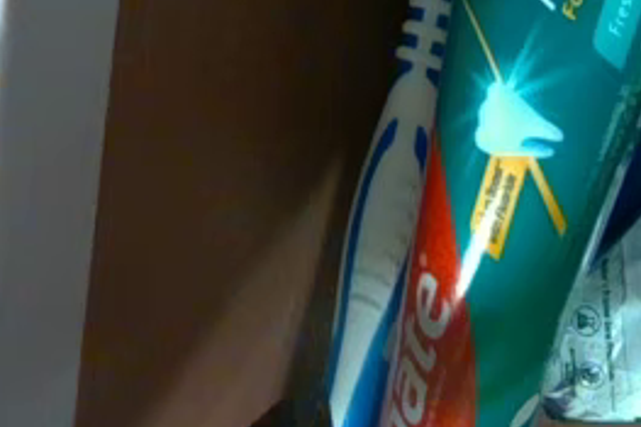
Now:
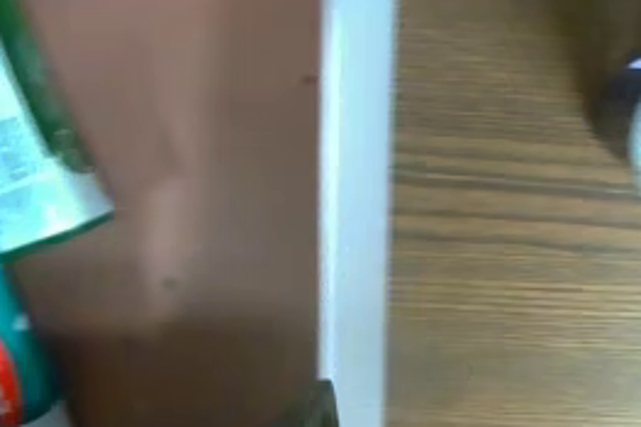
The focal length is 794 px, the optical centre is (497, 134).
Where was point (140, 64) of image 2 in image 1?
out of view
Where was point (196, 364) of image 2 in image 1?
out of view
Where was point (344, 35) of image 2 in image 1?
out of view
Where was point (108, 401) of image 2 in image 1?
out of view
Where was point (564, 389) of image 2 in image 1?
out of view
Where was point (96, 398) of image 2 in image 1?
out of view
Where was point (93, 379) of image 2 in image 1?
out of view
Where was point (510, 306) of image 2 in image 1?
out of view
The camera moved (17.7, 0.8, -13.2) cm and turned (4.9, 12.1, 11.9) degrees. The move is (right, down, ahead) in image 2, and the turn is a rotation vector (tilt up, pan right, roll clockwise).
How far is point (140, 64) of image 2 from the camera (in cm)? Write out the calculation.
Same point in image 1: out of view, so can't triangulate
Depth: about 27.1 cm
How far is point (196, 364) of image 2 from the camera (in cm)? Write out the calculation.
Same point in image 1: out of view, so can't triangulate
Depth: about 28.3 cm
